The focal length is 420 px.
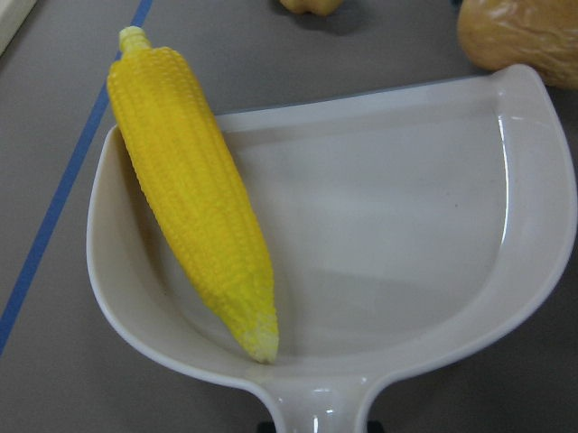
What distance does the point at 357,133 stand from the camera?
0.25 metres

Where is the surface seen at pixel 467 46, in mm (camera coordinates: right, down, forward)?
(99, -96, 233)

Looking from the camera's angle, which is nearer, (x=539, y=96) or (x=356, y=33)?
(x=539, y=96)

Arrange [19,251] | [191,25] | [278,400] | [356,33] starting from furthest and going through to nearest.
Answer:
1. [191,25]
2. [356,33]
3. [19,251]
4. [278,400]

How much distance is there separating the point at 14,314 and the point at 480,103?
296 millimetres

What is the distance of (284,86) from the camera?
27.7 centimetres

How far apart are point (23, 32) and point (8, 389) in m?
0.28

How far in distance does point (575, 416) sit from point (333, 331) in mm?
111

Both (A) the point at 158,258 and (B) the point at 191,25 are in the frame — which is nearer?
(A) the point at 158,258

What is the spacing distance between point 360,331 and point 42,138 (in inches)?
9.84

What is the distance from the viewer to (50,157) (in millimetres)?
284

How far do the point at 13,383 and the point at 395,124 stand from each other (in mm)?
257

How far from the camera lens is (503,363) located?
196mm

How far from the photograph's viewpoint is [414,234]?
218 mm

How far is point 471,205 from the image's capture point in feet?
0.72

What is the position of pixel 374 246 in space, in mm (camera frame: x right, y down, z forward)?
(44, 14, 219)

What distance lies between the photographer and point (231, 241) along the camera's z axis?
0.20m

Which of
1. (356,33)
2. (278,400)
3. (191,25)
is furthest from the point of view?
(191,25)

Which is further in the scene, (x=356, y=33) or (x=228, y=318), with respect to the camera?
(x=356, y=33)

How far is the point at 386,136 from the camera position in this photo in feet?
0.80

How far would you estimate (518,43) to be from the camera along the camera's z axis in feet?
0.71

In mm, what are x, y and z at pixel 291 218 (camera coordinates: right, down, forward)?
(1, 0, 233)

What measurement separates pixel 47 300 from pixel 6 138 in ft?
0.43
